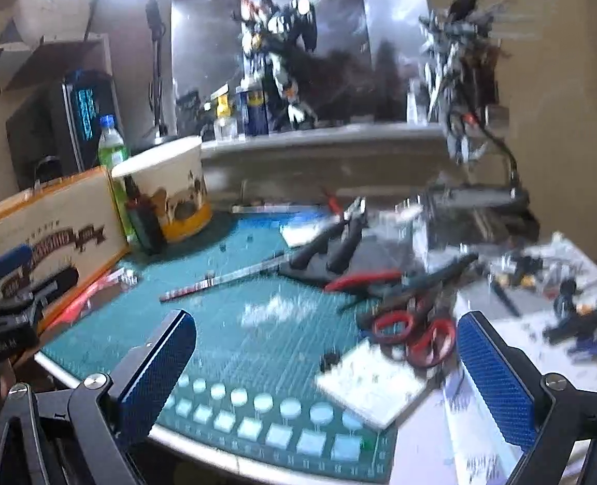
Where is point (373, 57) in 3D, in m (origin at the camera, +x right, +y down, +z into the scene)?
(0.141, -0.356, 0.532)

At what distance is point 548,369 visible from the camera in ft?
0.556

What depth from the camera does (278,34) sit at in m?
0.454

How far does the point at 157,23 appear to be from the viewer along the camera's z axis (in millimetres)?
577

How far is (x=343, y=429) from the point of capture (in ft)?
0.596

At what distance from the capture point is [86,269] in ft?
1.309

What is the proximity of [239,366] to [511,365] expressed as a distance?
22.0 centimetres

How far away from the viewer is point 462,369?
199 mm

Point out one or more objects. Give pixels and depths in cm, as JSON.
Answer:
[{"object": "mat", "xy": [244, 346], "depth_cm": 27.3}]

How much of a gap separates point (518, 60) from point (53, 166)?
3.682ft

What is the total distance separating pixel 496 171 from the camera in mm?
496

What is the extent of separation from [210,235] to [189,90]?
11.69 inches

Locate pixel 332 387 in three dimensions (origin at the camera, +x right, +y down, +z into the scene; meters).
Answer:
(0.023, 0.106, 0.216)

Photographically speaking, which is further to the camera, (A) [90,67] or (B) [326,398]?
(A) [90,67]

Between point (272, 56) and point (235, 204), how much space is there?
0.299 m

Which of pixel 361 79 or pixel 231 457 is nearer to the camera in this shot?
pixel 231 457

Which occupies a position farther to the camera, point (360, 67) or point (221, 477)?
point (360, 67)

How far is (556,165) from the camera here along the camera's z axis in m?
0.490
